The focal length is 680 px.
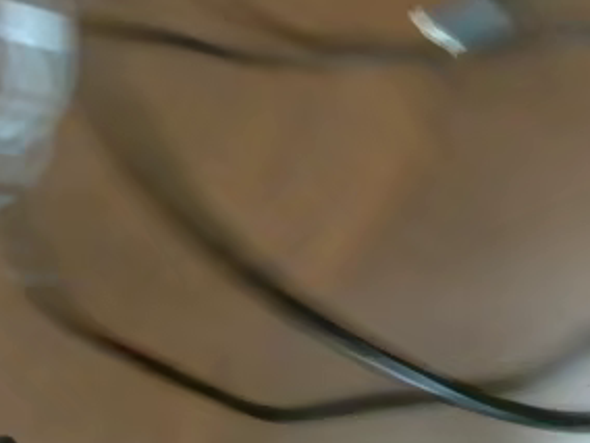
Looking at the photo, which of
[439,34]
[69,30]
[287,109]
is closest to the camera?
[439,34]

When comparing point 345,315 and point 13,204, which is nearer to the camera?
point 345,315

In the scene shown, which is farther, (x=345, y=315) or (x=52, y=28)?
(x=52, y=28)

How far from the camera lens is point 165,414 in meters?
0.333

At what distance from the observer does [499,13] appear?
0.903 feet

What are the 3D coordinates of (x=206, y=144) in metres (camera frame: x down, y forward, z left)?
(-0.035, 0.314, 0.039)

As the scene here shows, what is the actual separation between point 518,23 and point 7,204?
25.4 centimetres

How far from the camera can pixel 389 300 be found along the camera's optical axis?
0.298 m

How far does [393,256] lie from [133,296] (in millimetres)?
128

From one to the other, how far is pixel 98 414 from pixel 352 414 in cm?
13.0

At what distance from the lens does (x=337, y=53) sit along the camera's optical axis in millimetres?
294

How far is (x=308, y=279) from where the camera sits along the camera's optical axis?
1.007ft

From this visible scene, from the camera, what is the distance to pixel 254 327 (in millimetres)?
316

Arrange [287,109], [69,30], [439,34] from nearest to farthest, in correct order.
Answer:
[439,34], [287,109], [69,30]

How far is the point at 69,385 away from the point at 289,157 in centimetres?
16.3

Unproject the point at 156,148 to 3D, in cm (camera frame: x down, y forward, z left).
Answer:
(-3.3, 32.1, 6.3)

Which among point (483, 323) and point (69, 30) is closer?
point (483, 323)

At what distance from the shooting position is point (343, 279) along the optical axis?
0.993 feet

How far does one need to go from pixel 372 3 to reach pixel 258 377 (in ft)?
0.577

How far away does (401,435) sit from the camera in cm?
30.2

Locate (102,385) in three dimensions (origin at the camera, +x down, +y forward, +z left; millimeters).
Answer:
(82, 341, 95)

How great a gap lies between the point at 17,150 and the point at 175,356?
12.6 cm

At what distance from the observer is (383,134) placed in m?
0.292
